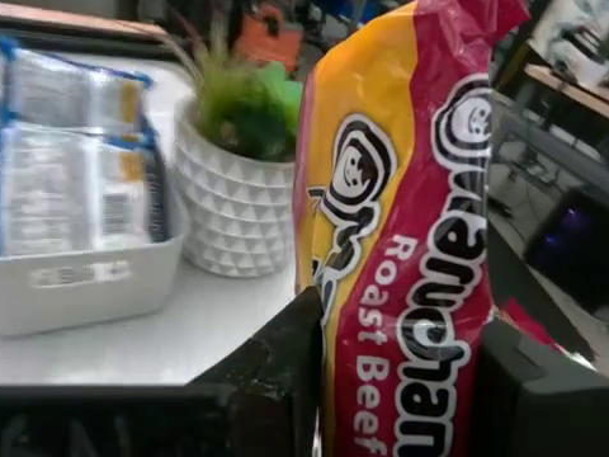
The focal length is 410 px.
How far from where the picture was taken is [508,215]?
263.2 centimetres

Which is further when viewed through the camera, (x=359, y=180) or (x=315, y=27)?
(x=315, y=27)

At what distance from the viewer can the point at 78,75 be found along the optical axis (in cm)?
34.2

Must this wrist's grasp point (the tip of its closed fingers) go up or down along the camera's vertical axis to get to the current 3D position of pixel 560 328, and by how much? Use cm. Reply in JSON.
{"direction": "down", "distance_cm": 44.9}

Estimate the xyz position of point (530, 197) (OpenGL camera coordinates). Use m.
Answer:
(1.461, 0.200, -2.557)

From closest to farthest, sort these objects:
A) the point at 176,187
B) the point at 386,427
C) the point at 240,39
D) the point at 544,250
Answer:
1. the point at 386,427
2. the point at 176,187
3. the point at 544,250
4. the point at 240,39

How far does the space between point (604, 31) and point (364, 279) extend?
281.5 cm

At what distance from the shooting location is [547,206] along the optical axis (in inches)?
96.57

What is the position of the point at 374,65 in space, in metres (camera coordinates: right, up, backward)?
(0.014, 0.033, -0.082)

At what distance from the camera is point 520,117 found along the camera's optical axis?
7.897 ft

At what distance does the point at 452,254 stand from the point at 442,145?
0.065ft

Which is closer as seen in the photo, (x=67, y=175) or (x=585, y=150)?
(x=67, y=175)

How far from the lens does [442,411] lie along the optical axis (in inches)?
2.79

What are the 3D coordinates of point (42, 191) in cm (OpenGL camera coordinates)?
(-17.7, 2.5, -28.8)

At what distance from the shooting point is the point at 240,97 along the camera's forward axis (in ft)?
0.995

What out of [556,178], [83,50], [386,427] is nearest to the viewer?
[386,427]

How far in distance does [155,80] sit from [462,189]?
0.659 m

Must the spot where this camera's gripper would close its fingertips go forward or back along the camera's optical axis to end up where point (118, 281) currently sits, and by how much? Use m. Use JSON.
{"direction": "forward", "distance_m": 0.172}

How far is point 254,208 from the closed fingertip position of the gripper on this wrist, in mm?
225

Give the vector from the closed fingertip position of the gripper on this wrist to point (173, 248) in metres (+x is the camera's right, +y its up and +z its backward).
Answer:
(-0.105, 0.006, -0.173)

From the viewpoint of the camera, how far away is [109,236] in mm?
296

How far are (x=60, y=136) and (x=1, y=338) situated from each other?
0.142 meters

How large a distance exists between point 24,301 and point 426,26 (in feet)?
0.918

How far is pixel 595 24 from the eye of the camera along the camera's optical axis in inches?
85.07

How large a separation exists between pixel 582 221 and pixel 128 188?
2.219 m

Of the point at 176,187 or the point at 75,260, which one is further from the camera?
the point at 176,187

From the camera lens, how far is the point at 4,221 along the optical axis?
280mm
